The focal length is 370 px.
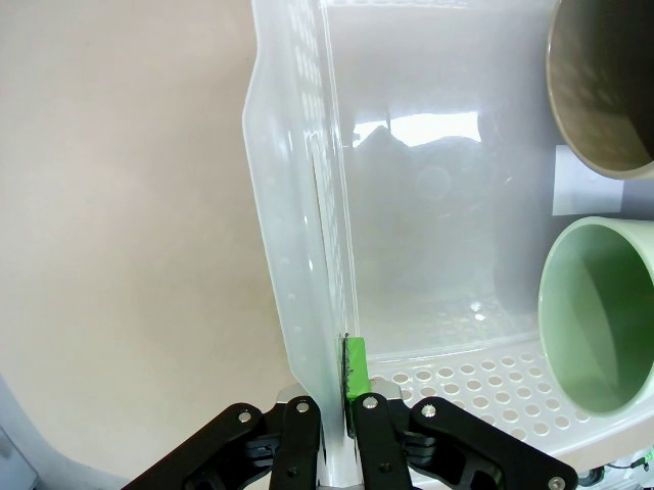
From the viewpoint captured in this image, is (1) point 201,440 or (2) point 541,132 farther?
(2) point 541,132

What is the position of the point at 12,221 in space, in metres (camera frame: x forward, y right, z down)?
(0.206, -0.236, -0.022)

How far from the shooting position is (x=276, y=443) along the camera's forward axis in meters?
0.093

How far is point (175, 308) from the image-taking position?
0.217 metres

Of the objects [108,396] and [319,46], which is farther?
[108,396]

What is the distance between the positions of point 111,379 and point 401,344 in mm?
228

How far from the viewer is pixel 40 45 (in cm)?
15.5

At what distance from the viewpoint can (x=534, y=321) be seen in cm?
20.5

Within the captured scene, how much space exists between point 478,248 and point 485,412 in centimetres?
9.1

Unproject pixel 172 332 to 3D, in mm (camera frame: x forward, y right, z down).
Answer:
(225, -101, 54)

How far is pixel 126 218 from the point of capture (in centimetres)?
19.6

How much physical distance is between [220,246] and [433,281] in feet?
0.392

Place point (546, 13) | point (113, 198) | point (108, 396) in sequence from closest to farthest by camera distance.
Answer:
1. point (546, 13)
2. point (113, 198)
3. point (108, 396)

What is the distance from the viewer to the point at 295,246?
0.088 meters

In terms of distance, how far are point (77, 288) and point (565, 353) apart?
32.1 centimetres

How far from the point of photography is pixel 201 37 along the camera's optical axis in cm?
15.4

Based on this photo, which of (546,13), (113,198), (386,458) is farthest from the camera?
(113,198)

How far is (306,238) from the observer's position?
0.089 m

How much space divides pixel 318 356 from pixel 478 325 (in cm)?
14.4

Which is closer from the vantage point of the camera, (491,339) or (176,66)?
(176,66)

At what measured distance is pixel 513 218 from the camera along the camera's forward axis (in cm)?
18.4

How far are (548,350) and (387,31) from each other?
0.191 metres

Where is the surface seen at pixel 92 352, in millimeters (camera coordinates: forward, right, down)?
(245, -185, 81)
